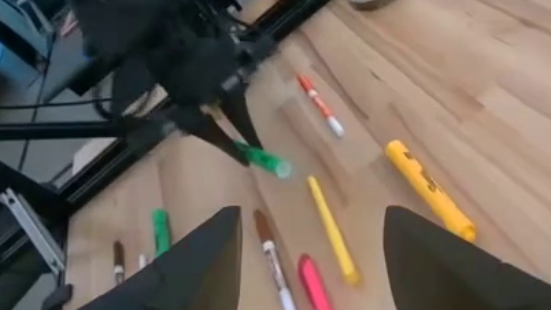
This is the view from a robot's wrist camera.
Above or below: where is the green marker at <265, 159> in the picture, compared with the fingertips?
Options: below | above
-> above
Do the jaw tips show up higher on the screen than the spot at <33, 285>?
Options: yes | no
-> yes
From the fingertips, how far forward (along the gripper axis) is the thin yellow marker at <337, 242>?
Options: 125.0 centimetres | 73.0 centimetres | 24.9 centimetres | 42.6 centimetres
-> 24.9 centimetres
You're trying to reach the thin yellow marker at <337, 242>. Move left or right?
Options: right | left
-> right
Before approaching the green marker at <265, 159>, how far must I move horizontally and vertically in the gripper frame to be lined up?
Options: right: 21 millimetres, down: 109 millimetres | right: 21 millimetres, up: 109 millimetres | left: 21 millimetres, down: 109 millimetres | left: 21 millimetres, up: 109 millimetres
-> left: 21 millimetres, down: 109 millimetres
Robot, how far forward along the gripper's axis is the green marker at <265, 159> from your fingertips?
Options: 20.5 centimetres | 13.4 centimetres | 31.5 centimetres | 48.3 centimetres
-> 31.5 centimetres
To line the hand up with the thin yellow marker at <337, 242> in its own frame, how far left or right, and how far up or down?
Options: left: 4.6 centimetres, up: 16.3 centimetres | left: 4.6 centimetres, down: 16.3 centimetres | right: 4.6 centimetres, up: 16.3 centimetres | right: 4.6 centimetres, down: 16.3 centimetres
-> right: 4.6 centimetres, down: 16.3 centimetres
